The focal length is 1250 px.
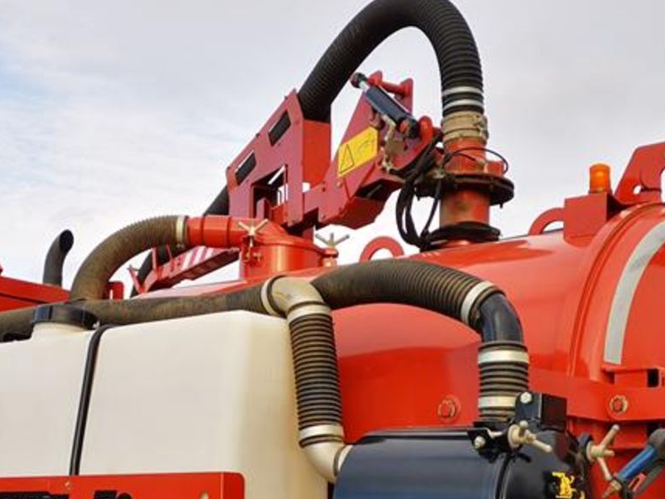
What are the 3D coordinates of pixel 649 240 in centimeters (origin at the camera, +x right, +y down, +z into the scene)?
(101, -3, 399)

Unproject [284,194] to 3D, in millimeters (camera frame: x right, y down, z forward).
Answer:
(-214, -244, 5736)

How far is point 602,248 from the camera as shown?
3.92 metres

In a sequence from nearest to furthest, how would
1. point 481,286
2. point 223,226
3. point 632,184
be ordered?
point 481,286 → point 632,184 → point 223,226

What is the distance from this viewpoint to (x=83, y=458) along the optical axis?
401cm

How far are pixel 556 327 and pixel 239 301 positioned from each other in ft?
3.34

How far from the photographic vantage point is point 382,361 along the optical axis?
416 cm

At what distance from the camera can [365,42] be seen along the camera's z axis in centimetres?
528

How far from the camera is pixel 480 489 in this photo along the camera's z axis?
3184 millimetres

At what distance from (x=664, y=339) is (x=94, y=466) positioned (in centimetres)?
185

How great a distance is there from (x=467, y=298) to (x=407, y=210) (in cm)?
161

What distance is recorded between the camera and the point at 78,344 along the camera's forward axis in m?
4.25

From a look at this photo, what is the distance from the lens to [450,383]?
3.92 metres

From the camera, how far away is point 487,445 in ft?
10.5

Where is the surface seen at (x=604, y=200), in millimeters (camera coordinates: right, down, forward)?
(895, -159, 4153)

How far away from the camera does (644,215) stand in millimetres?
4078

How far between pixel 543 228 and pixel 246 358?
1.39 m

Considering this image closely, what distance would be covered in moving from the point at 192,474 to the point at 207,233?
197 cm

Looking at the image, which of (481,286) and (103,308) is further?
(103,308)

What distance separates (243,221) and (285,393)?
1829 mm

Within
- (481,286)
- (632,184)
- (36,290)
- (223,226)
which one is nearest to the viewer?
(481,286)

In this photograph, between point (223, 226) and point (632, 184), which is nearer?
point (632, 184)
